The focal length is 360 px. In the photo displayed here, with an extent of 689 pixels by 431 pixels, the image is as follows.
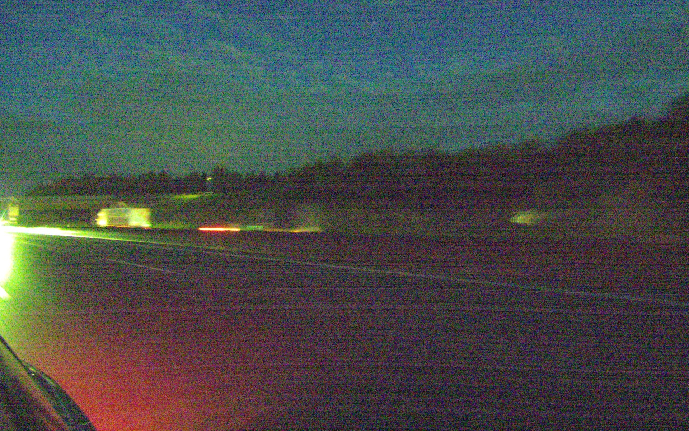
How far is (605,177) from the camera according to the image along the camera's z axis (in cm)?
2825

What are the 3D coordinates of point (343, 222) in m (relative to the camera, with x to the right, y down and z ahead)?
(0.58, 0.95, 43.48)

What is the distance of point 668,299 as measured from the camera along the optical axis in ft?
19.8

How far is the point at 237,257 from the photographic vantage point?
1396 centimetres

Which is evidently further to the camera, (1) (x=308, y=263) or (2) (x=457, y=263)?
(1) (x=308, y=263)

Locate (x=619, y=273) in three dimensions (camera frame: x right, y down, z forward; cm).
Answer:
(577, 118, 737)

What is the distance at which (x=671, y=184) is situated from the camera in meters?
28.0

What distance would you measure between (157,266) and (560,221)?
28908 mm

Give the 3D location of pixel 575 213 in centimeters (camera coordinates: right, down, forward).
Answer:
(1922, -3, 2915)

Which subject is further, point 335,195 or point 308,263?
point 335,195

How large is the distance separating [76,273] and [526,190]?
117 feet

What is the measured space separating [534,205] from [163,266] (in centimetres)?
3099

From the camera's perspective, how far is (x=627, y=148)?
91.1ft

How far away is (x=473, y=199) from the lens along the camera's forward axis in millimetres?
37208

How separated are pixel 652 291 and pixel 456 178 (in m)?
31.5

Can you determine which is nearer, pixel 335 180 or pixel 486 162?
pixel 486 162

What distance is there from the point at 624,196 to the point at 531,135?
945 cm

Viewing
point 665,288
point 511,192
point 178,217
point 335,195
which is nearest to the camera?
point 665,288

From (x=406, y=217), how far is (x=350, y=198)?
9656 millimetres

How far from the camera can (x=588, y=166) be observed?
2901cm

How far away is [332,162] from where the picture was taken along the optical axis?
183 feet

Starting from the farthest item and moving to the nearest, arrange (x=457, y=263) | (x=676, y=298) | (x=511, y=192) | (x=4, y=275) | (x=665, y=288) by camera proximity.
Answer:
1. (x=511, y=192)
2. (x=4, y=275)
3. (x=457, y=263)
4. (x=665, y=288)
5. (x=676, y=298)

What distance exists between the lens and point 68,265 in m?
12.2
